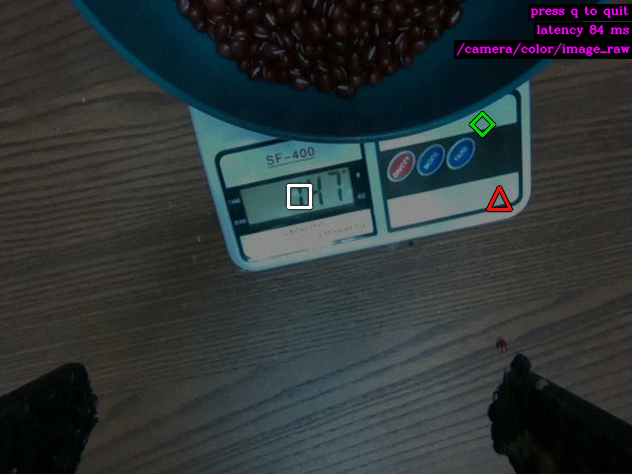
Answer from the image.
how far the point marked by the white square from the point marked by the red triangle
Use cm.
9.9 cm
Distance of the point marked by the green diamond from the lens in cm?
20.1 cm
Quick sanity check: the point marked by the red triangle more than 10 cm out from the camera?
Yes
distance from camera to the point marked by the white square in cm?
20.5 cm
